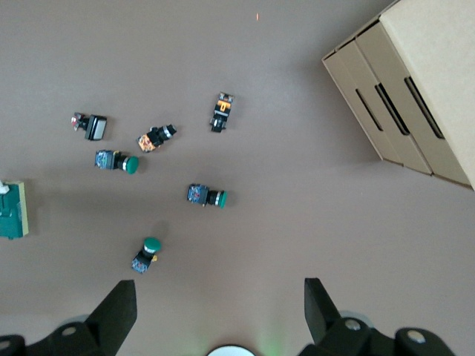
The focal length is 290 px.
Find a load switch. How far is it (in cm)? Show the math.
Pixel: (13, 211)
Endpoints: (14, 182), (14, 238)
Apparent size = 238 - 182 = 56 px
Physical size: about 12.4 cm
Depth = focal length * physical size / apparent size = 290 * 12.4 / 56 = 64.2 cm
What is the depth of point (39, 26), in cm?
55.3
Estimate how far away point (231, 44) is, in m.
0.55
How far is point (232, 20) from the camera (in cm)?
54.4
